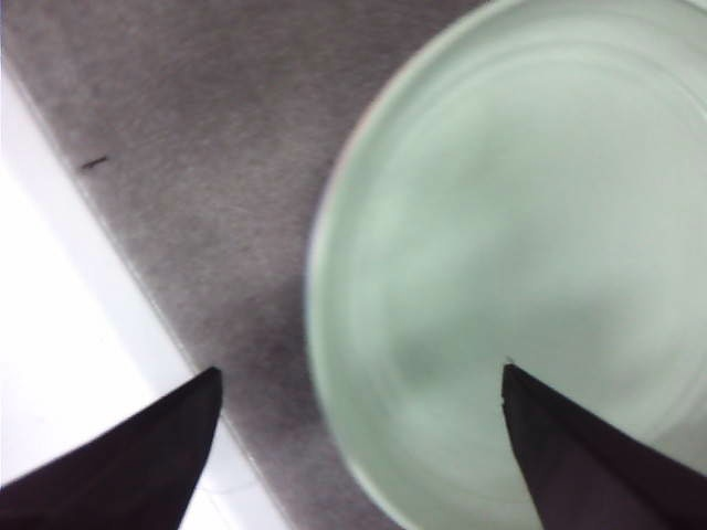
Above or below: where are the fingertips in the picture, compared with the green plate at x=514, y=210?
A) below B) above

A

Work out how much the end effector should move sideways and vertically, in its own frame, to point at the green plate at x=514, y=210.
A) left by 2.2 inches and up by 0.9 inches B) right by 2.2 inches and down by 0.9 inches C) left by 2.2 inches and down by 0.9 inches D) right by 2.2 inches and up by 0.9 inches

D

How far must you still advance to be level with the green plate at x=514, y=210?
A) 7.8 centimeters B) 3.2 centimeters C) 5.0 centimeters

A

